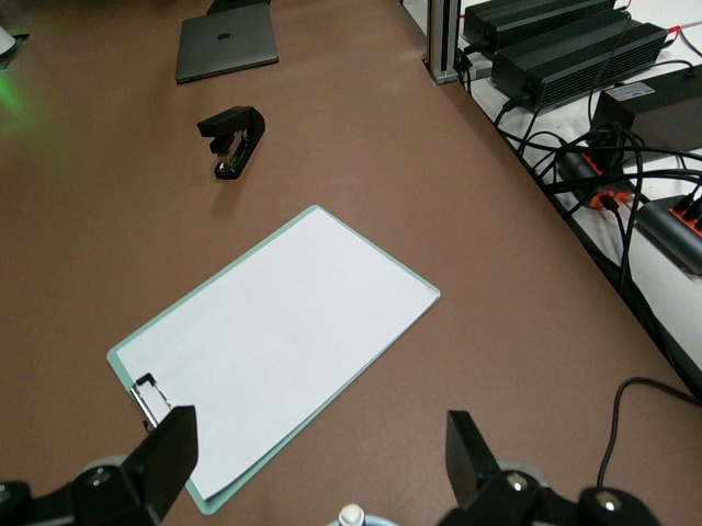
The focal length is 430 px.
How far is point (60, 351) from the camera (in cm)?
47.7
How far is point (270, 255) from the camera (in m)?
0.530
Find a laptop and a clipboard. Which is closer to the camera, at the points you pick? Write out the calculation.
Laptop: pixel (230, 41), depth ≈ 92.2 cm
Clipboard: pixel (264, 344), depth ≈ 45.0 cm
Depths: 45.0 < 92.2
Closer to the camera: clipboard
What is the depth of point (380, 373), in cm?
41.7
